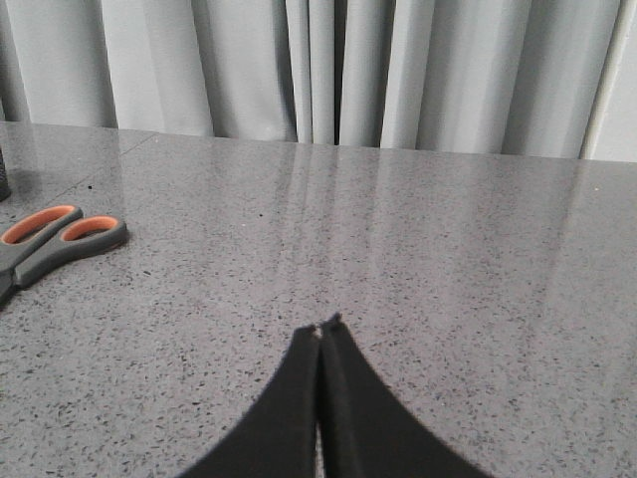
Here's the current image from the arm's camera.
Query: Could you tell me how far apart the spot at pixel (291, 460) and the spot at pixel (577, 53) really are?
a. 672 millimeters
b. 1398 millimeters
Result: a.
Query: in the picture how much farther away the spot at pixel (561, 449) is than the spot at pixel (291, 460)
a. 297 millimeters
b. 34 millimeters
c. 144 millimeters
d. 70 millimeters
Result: c.
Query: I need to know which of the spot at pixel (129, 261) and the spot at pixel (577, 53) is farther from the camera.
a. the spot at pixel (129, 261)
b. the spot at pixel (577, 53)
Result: b.
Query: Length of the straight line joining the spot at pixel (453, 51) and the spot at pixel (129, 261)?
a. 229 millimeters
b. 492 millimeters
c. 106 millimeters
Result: b.
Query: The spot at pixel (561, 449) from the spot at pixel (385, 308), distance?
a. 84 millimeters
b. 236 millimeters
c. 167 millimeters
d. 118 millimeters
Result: d.
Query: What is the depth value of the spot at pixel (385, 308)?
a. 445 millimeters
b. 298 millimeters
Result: b.
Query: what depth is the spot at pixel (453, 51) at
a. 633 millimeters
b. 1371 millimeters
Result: a.
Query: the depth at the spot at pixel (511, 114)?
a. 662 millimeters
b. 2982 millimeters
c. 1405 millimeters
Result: a.
